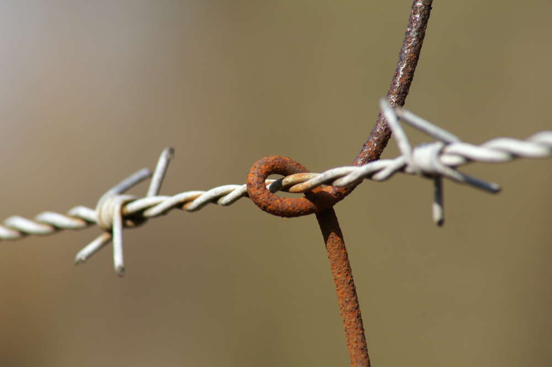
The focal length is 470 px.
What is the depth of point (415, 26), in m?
0.10
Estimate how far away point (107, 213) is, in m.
0.12
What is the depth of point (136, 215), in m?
0.12
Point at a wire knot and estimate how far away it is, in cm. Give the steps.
Pixel: (116, 210)
Edge pixels: (96, 208), (147, 218)
Apparent size = √((147 − 96)² + (218 − 208)²) = 52 px
Real size ≈ 1.3 cm
Distance from the camera = focal length × real size ÷ apparent size = 470 × 1.3 ÷ 52 = 11.8 cm
